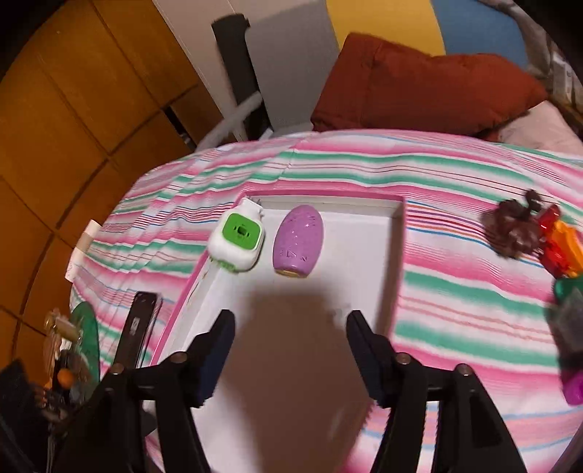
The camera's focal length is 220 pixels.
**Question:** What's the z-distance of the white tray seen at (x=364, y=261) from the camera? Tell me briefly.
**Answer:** The white tray seen at (x=364, y=261) appears at a camera distance of 18.6 cm.

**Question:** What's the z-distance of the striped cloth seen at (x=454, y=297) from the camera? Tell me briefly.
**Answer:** The striped cloth seen at (x=454, y=297) appears at a camera distance of 14.1 cm.

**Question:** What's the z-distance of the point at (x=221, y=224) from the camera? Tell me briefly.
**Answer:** The point at (x=221, y=224) appears at a camera distance of 19.9 cm.

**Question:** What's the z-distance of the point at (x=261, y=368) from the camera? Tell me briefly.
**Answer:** The point at (x=261, y=368) appears at a camera distance of 16.4 cm.

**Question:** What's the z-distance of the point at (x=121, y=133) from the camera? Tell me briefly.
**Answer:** The point at (x=121, y=133) appears at a camera distance of 65.7 cm.

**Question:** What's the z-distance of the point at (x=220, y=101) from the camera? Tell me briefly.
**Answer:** The point at (x=220, y=101) appears at a camera distance of 111.4 cm.

